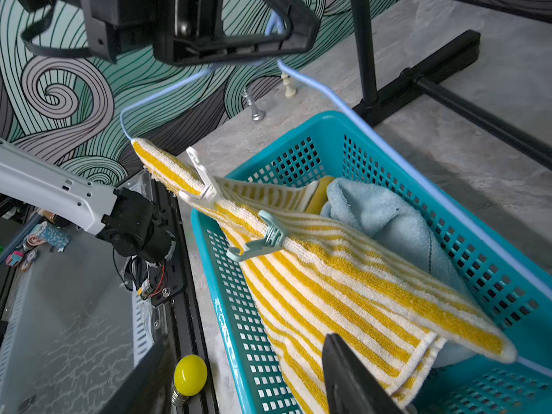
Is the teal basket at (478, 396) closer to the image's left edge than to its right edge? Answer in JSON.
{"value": "no"}
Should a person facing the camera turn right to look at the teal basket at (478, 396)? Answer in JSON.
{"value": "no"}
